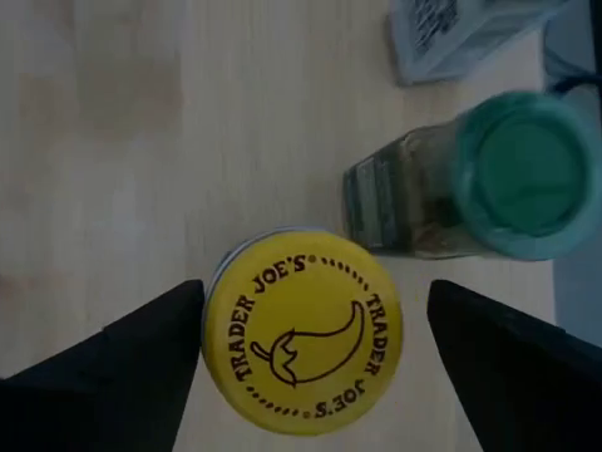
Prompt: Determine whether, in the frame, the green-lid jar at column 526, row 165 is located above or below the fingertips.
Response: above

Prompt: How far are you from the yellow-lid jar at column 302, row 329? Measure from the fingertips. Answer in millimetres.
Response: 18

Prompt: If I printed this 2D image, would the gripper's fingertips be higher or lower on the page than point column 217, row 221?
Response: lower

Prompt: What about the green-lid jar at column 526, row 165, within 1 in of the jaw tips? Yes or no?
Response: no

